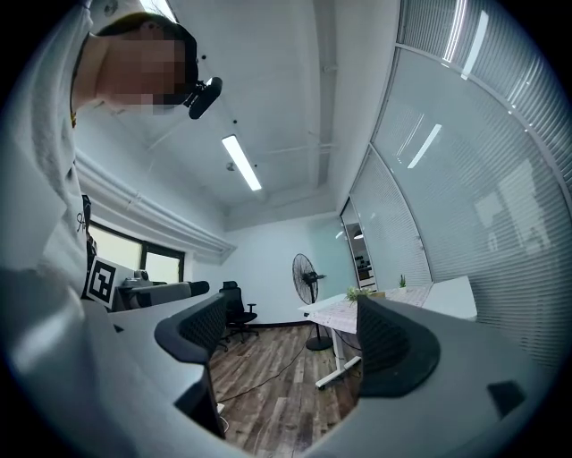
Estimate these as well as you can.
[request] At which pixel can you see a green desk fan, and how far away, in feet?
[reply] no green desk fan in view
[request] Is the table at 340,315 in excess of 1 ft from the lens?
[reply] yep
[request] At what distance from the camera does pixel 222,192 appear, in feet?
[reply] 10.7
